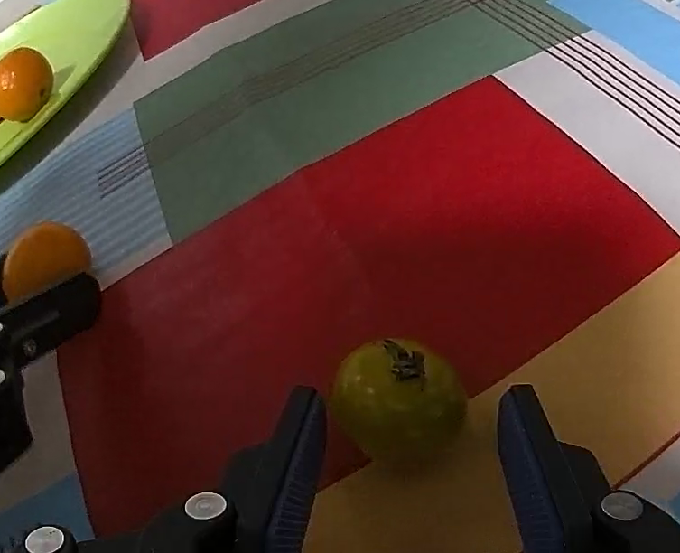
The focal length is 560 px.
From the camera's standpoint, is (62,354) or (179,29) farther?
(179,29)

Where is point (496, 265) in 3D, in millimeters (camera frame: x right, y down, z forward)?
(43, -3, 150)

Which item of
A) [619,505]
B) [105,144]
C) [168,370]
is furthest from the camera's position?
[105,144]

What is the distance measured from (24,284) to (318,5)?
0.636 feet

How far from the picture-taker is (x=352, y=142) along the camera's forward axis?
0.635 ft

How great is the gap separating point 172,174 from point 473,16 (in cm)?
14.6

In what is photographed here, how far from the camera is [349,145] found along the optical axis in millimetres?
193

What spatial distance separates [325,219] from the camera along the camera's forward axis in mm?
176

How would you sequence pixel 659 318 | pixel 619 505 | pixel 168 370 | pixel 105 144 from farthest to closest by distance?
pixel 105 144
pixel 168 370
pixel 659 318
pixel 619 505

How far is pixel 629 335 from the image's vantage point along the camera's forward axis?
0.127m

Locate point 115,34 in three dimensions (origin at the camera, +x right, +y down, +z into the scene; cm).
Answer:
(-12.5, -12.7, 26.4)

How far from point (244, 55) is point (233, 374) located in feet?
0.541

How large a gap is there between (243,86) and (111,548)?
0.666 feet

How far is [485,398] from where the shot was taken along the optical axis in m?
0.130

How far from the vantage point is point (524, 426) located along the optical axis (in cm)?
9.6

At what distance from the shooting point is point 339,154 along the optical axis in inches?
7.56

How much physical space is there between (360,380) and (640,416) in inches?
2.65

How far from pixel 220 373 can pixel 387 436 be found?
0.199 feet

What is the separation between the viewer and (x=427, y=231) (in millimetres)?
163

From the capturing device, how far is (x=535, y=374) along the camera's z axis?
13.0 centimetres

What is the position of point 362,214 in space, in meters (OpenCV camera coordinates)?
(0.007, -0.019, 0.173)

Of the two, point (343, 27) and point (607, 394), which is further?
point (343, 27)
